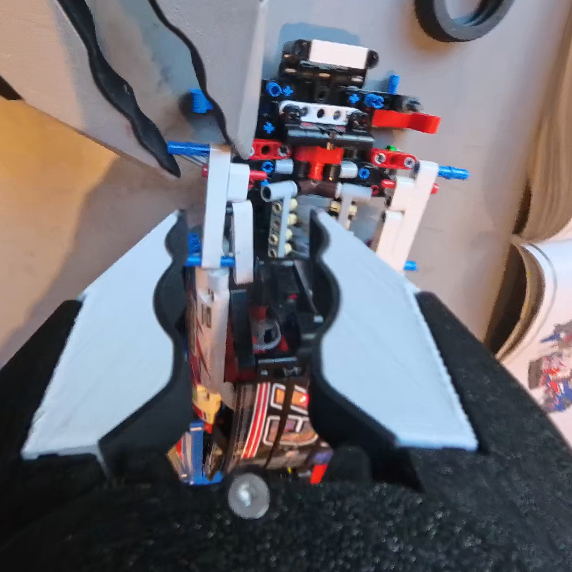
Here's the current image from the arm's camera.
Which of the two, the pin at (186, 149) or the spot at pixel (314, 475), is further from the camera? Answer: spot at pixel (314, 475)
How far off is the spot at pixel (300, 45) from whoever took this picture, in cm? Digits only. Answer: 15.3
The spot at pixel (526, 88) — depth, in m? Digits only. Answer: 0.212
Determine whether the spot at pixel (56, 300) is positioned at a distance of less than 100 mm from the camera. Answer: no
